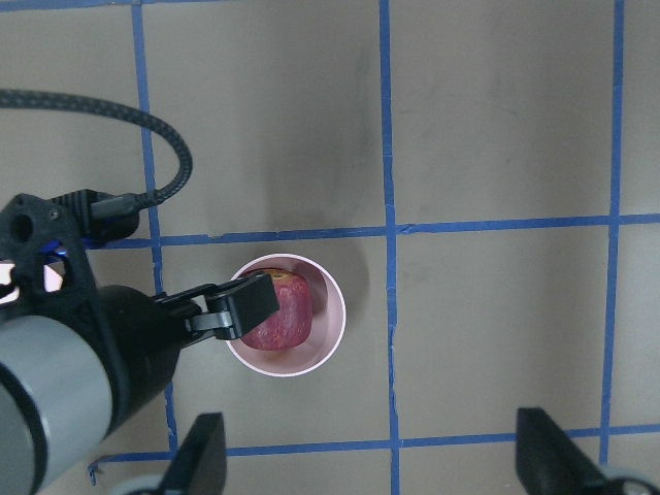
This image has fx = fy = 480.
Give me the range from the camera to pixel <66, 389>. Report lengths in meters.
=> about 0.191 meters
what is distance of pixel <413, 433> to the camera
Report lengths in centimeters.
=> about 52.6 centimeters
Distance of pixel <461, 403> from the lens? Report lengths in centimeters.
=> about 52.2 centimeters
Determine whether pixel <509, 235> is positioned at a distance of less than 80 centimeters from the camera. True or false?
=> true
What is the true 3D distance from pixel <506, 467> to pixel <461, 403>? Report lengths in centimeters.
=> about 9.4 centimeters
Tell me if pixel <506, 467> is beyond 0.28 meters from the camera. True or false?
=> true
